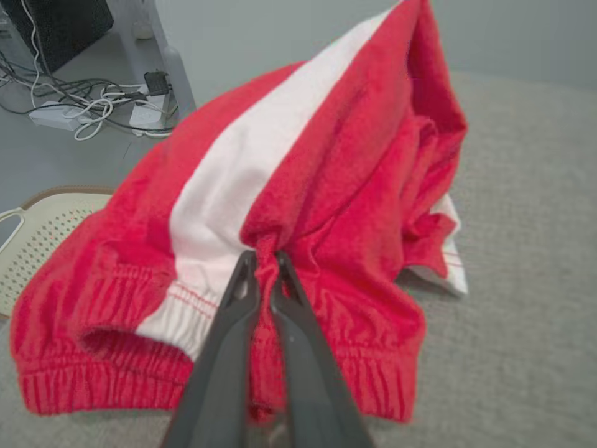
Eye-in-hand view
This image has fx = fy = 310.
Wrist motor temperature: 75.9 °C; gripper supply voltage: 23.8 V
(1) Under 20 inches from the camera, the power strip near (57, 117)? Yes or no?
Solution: no
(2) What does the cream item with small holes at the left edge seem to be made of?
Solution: Plastic
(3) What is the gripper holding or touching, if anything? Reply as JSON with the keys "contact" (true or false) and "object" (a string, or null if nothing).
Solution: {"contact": true, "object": "red and white cloth"}
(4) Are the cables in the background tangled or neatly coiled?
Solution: Tangled
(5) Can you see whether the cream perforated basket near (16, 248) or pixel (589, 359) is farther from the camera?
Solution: cream perforated basket near (16, 248)
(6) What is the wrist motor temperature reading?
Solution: The wrist motor temperature is 75.9 °C.
